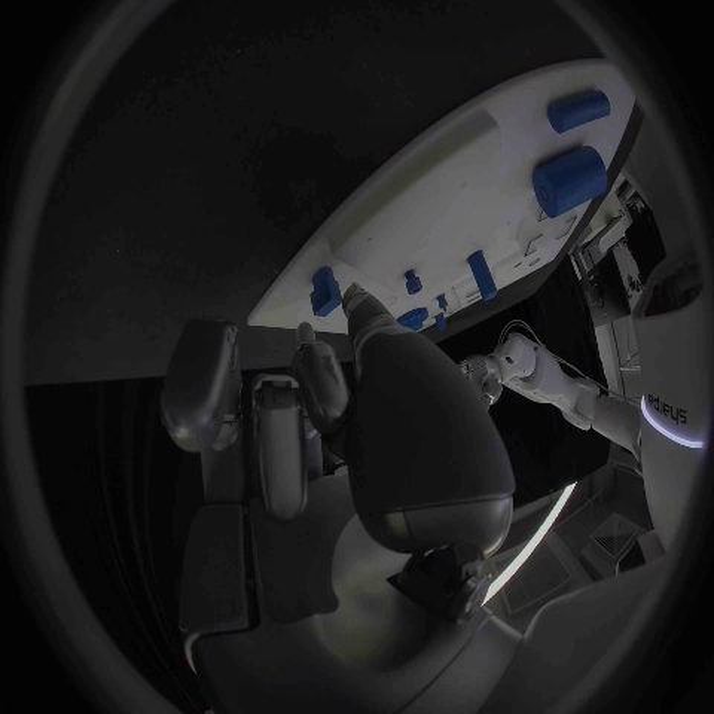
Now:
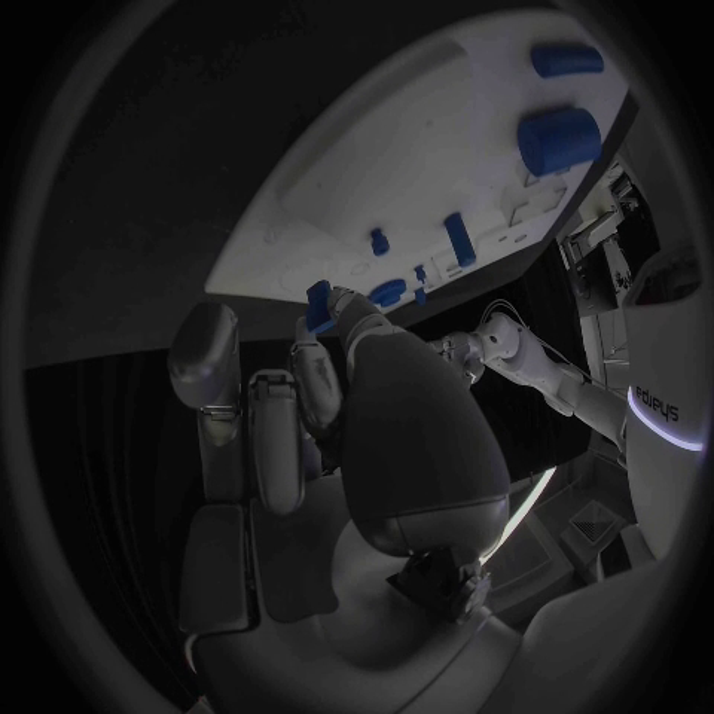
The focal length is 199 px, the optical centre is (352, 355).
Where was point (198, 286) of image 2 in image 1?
[239, 317]
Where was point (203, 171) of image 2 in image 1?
[260, 219]
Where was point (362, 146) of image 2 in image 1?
[407, 207]
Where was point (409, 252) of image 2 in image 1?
[435, 286]
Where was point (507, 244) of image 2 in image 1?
[522, 268]
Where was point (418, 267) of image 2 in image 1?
[440, 296]
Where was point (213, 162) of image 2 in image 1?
[271, 212]
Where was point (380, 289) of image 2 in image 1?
[405, 317]
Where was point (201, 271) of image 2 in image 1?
[246, 306]
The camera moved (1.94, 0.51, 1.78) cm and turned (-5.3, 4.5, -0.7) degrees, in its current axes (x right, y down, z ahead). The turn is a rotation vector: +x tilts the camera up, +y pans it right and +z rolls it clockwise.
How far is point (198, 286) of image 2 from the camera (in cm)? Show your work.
Same point in image 1: (239, 317)
Lens distortion: too large to triangulate
Estimated depth ≈ 14.7 cm
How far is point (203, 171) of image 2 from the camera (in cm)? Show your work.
Same point in image 1: (260, 219)
Lens distortion: too large to triangulate
Estimated depth ≈ 7.0 cm
